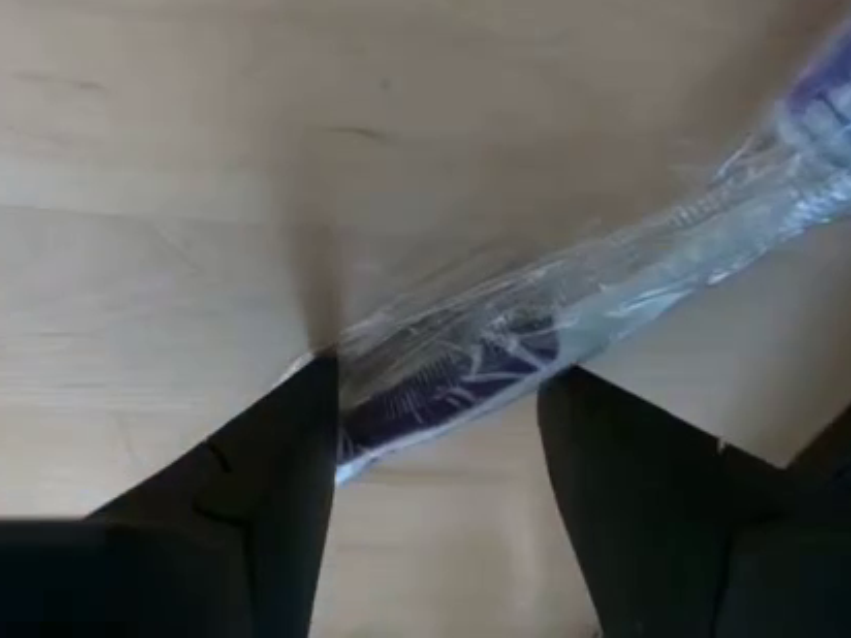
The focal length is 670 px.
* **sideways alignment to the stray wrapped toothbrush @ (618, 298):** 2.4 cm to the right
* **vertical aim offset for the stray wrapped toothbrush @ (618, 298), gripper frame:** 1.9 cm up
